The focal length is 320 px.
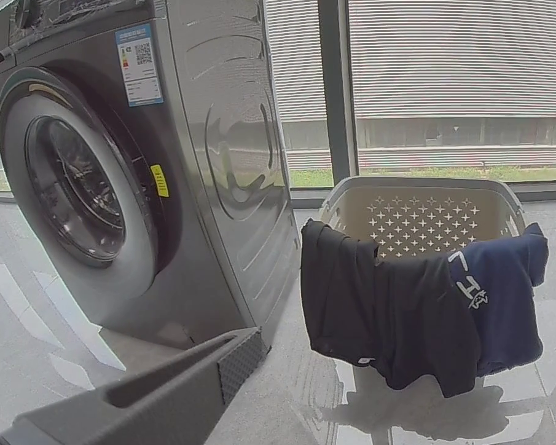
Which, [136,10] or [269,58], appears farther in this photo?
[269,58]

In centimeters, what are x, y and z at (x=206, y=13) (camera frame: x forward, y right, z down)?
(48.5, -14.2, -33.3)

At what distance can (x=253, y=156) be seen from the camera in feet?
2.302

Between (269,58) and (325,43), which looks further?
(325,43)

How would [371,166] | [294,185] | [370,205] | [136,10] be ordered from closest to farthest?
[136,10]
[370,205]
[371,166]
[294,185]

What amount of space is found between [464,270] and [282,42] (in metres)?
0.995

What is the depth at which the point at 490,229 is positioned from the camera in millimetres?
603

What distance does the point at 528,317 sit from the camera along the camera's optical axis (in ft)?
1.283

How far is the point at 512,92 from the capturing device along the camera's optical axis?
88.5 cm

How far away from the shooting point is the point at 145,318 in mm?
809

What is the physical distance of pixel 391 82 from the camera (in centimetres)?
103.0

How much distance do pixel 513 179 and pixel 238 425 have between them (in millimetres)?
1274

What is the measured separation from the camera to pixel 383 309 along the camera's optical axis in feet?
1.671

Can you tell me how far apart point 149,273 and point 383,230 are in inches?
20.03

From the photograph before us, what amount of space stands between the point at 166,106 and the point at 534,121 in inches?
48.46

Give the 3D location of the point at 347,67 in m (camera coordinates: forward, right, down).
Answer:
(1.009, 0.213, -0.530)

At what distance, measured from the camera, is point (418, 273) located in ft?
1.517
